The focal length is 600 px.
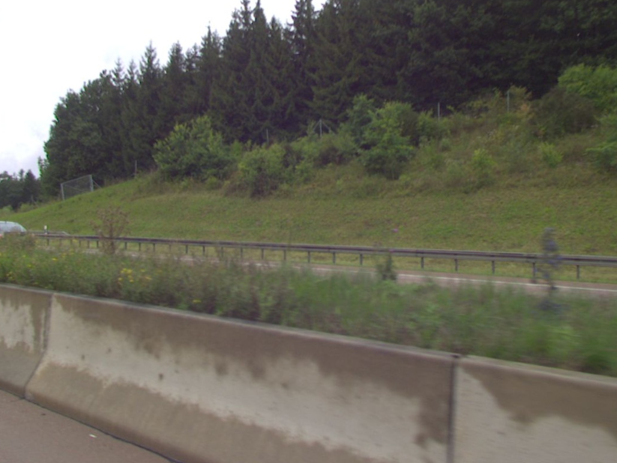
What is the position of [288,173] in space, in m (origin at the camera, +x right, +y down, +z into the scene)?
(-1.47, -3.99, 41.83)

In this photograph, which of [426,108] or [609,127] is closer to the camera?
[609,127]

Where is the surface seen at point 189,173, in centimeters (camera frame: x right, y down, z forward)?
(-1008, -473, 4982)

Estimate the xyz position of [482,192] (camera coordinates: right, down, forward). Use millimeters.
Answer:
(8995, -2009, 31982)

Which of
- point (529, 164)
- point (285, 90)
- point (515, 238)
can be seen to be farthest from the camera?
point (285, 90)

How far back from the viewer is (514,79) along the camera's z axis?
45.9 meters

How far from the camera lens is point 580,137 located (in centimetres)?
3459

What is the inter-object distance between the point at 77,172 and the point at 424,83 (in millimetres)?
39151

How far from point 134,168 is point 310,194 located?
28695mm

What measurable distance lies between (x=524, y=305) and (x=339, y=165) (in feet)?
129

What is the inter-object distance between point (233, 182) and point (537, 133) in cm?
2020

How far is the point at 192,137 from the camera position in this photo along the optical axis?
50.0 m

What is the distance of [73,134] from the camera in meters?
64.3

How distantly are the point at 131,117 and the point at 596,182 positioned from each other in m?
47.8

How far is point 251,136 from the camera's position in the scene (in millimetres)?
56683

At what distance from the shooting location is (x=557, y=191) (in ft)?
97.3

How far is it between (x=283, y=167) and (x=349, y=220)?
1130 centimetres

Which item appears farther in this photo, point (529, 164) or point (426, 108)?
point (426, 108)

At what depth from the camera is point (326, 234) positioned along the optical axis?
33.2 metres

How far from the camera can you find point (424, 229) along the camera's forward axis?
30100mm

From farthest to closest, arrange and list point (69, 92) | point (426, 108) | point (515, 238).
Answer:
point (69, 92) > point (426, 108) > point (515, 238)

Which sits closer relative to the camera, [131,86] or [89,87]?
[131,86]

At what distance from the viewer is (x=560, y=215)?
27392mm
